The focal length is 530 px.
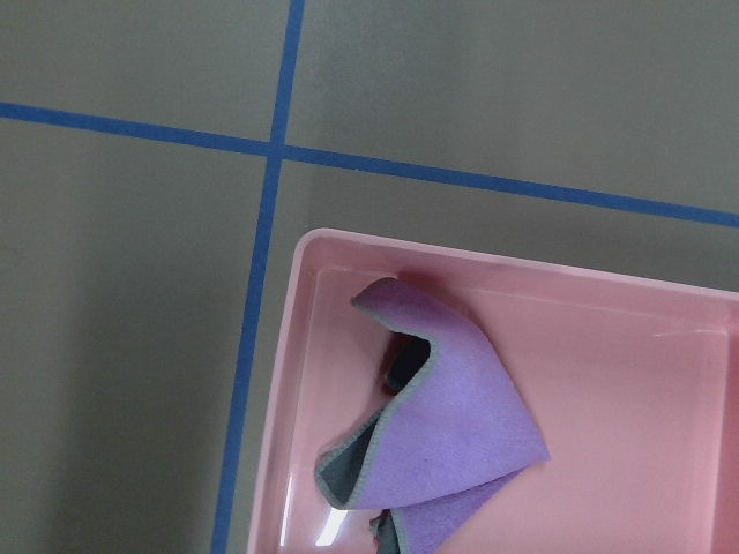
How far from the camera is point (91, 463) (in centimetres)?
34.3

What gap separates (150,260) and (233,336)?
0.245ft

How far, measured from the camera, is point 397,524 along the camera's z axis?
323 millimetres

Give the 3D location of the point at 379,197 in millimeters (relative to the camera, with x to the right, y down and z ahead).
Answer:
(6, -54, 371)

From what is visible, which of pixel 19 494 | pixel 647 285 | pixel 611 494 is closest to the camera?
pixel 647 285

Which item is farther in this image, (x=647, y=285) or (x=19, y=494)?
(x=19, y=494)

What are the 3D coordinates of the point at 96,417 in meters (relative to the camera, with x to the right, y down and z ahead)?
(-0.178, 0.092, 0.345)

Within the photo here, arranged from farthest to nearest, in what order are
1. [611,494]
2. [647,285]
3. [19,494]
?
[611,494] → [19,494] → [647,285]

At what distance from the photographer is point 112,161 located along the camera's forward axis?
356 millimetres

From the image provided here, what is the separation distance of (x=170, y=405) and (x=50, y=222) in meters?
0.144

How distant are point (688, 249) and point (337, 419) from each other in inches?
11.07

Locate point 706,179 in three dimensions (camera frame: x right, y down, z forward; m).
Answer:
(0.248, -0.071, 0.395)

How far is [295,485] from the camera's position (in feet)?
1.155

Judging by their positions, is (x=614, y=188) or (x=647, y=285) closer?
(x=647, y=285)

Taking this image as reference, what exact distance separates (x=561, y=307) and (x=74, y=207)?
33.8 cm

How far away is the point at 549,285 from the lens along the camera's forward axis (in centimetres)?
32.1

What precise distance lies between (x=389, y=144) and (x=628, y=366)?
230 mm

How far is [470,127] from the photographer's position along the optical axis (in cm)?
38.1

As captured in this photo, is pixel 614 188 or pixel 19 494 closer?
pixel 19 494

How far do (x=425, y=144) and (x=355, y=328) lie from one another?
0.138 m

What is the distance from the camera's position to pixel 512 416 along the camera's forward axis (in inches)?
12.68

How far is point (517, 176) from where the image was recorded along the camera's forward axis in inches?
15.02

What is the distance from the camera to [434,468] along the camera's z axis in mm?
320
